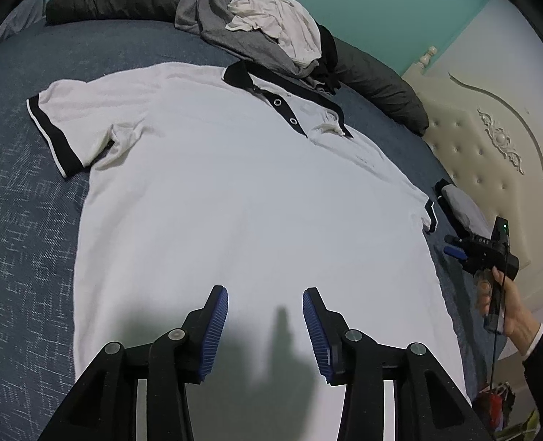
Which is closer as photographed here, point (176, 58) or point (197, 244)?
point (197, 244)

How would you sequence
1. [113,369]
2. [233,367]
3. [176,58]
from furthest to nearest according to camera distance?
[176,58], [233,367], [113,369]

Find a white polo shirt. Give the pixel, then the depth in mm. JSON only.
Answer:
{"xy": [227, 202], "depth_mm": 179}

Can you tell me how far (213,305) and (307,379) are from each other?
98 millimetres

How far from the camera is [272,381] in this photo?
0.12m

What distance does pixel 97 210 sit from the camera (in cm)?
12.0

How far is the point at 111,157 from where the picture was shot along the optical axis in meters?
0.14

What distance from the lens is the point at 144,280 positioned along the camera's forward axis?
0.12 meters

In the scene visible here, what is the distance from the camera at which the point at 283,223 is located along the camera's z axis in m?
0.20

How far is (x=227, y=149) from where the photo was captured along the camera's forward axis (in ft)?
0.70

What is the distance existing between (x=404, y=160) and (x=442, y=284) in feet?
1.43

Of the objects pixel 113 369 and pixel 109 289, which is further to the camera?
pixel 109 289

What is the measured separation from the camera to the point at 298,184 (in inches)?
9.35

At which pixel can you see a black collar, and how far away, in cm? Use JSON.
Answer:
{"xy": [241, 76], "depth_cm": 31.6}

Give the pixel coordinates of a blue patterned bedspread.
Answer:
(15,202)

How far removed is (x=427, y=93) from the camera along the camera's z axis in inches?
35.68

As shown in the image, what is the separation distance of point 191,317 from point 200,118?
0.21 metres

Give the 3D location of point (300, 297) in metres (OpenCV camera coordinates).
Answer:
(0.023, 0.059, 0.165)

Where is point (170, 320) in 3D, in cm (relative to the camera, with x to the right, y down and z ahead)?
(-5.9, 5.9, 11.3)

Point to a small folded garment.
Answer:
(461, 206)

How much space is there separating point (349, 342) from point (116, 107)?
26.1 centimetres

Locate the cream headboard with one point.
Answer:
(483, 147)
